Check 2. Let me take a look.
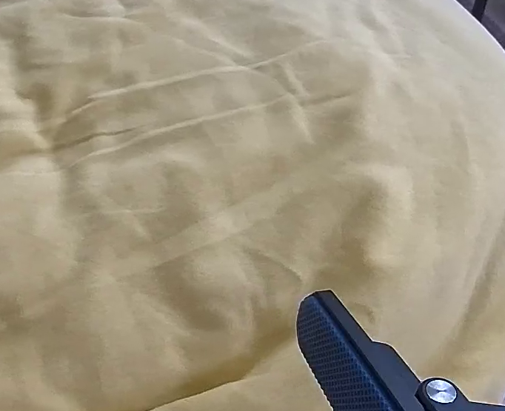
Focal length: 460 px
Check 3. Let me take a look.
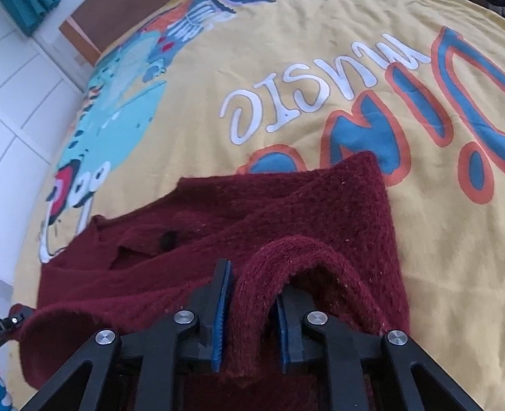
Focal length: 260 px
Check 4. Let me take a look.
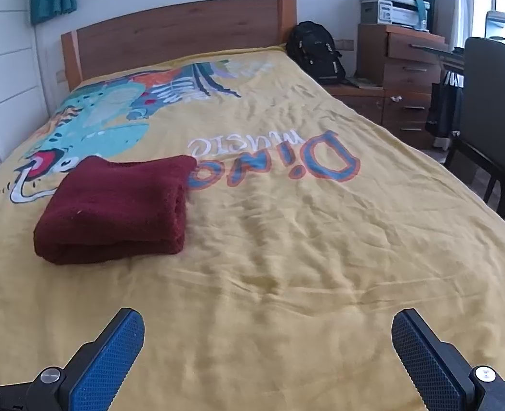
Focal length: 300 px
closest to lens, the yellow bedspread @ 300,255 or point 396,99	yellow bedspread @ 300,255
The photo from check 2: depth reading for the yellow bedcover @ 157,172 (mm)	214
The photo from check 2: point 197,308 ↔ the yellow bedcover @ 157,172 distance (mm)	68
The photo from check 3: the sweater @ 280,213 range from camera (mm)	189
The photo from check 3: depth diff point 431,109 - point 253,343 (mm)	108
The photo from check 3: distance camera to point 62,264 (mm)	324
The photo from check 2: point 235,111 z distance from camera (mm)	238
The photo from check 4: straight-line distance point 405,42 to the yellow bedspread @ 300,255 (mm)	1748
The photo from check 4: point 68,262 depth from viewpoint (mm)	396
